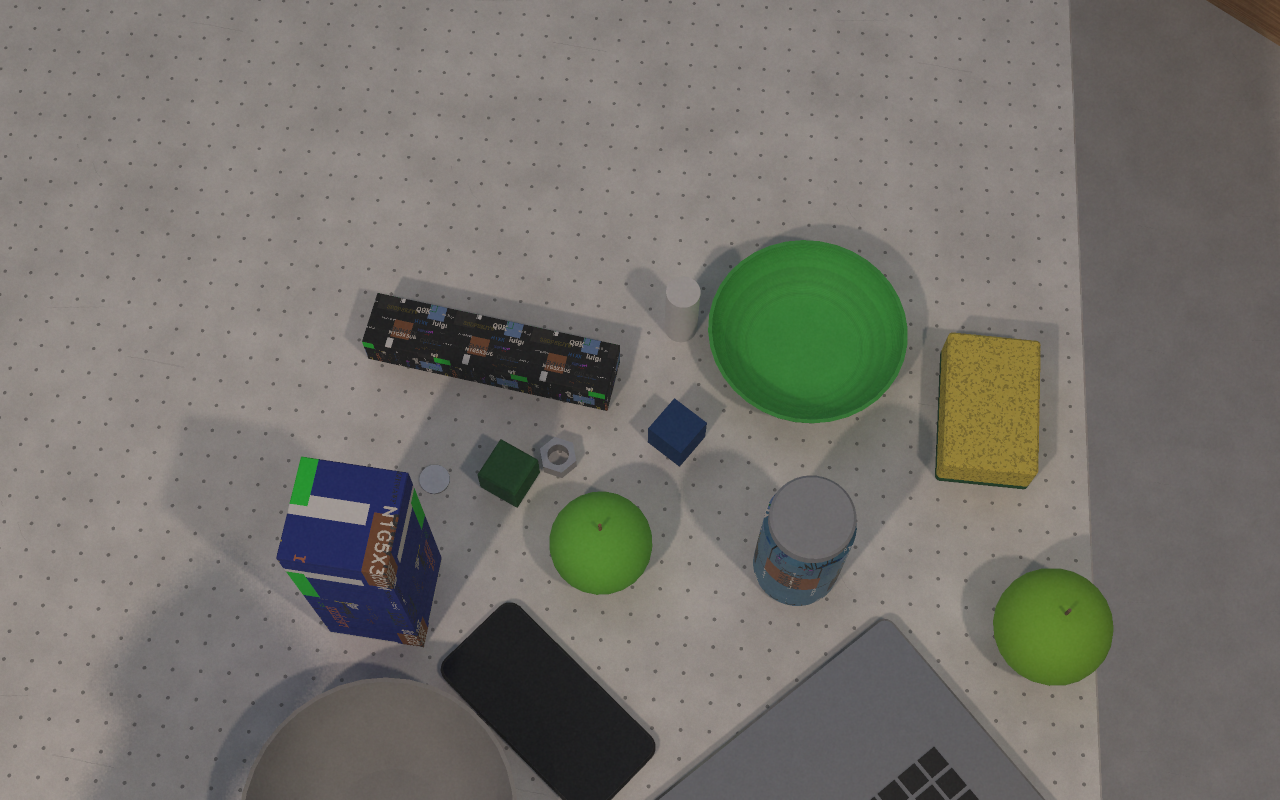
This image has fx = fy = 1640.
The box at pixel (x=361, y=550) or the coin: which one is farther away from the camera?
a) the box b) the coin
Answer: b
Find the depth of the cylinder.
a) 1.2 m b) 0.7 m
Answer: a
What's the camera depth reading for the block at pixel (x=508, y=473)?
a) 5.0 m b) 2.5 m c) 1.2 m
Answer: c
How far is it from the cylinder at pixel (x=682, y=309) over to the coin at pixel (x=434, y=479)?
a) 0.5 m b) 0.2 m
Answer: b
